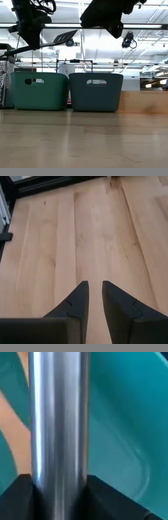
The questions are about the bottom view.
need distance the point at (151, 404) to the point at (136, 416)
Use m. Leave out the unit.
0.033
What's the depth to the point at (44, 454) (m)? Leave out the unit.
0.090
Give me the depth of the point at (102, 396). Use m. Leave out the unit.
0.328
What depth does the camera see the point at (45, 393) at (m)? Leave out the unit.
0.088
the point at (111, 460) further from lens than the point at (151, 404)
yes
If I'm looking through this camera, how far away is the point at (136, 416) (m)? Leave out the unit.
0.297
